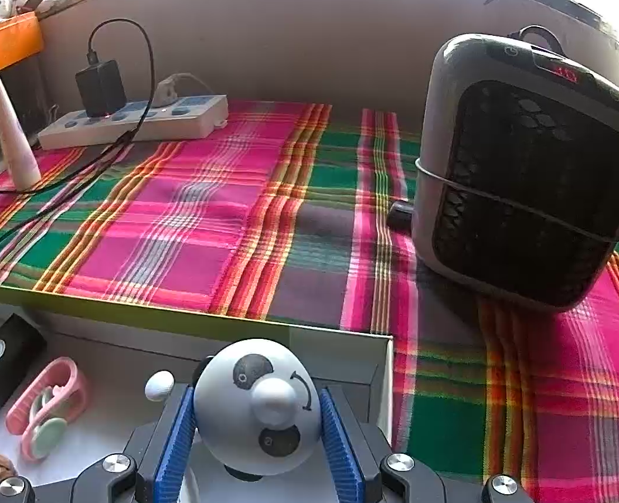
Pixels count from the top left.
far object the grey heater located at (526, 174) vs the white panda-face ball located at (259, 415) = grey heater
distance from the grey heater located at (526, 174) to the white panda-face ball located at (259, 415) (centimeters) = 14.4
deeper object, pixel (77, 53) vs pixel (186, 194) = pixel (77, 53)
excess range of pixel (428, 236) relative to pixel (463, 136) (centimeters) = 3.7
